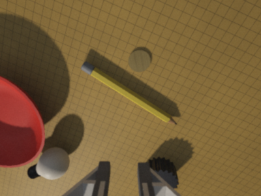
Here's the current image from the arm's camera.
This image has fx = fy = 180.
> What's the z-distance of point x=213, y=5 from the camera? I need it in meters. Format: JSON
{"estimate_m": 0.157}
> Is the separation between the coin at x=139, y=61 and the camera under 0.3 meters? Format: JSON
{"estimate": true}
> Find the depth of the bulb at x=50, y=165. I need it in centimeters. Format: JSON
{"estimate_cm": 19.7}
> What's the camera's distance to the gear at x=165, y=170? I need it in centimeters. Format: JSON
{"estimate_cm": 20.8}
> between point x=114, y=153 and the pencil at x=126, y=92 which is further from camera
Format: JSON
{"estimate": "point x=114, y=153"}
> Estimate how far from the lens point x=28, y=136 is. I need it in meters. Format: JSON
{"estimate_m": 0.215}
